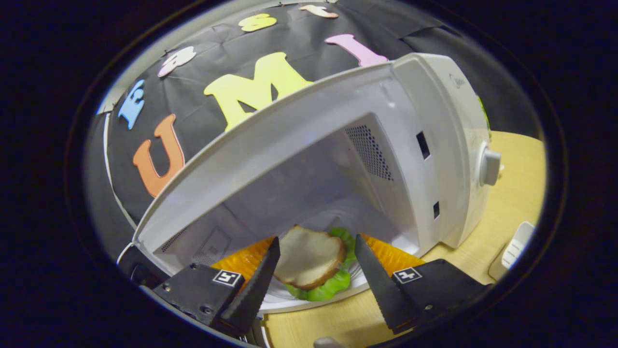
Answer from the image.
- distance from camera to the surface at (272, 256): 11.3 centimeters
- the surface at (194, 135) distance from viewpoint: 41.4 centimeters
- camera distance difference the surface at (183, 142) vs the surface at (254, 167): 33.5 centimeters
